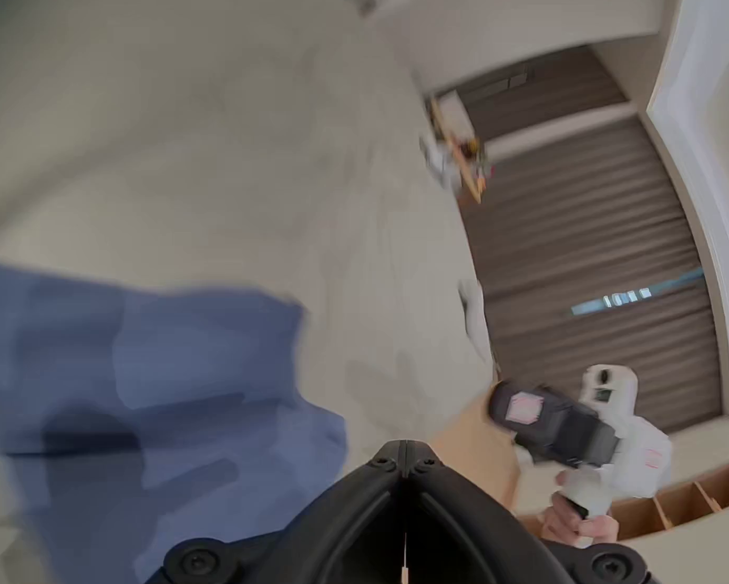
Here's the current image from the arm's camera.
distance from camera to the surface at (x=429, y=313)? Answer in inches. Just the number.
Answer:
19.4
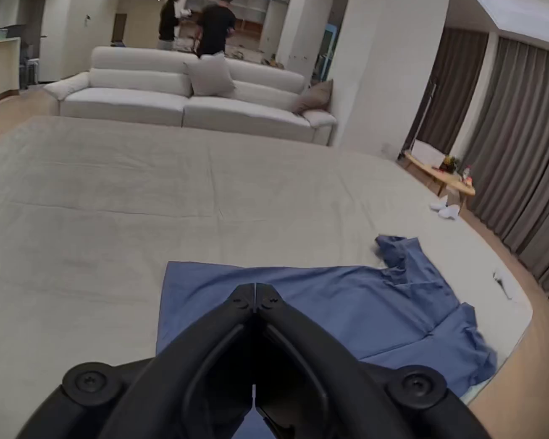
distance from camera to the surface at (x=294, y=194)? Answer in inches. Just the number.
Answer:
27.2
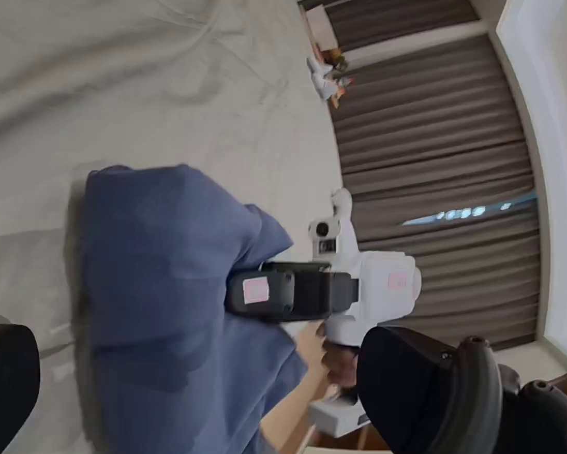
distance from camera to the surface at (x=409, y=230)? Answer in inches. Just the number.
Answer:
117.2
